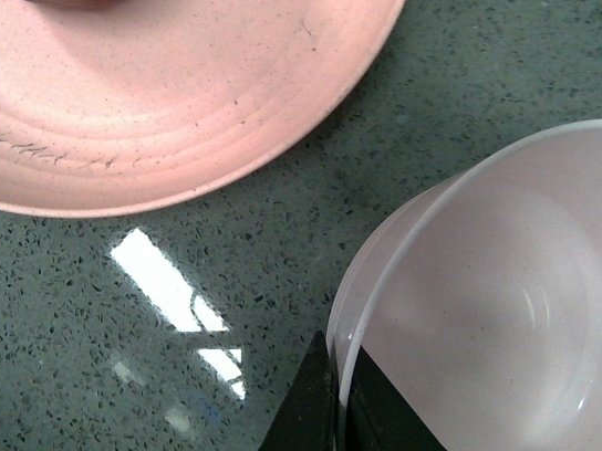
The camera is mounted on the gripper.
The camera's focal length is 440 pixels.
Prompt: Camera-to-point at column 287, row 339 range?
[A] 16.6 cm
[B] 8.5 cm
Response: A

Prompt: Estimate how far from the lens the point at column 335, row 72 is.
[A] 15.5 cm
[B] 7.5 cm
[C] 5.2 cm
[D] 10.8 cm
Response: A

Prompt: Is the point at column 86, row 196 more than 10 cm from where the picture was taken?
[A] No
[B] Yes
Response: B

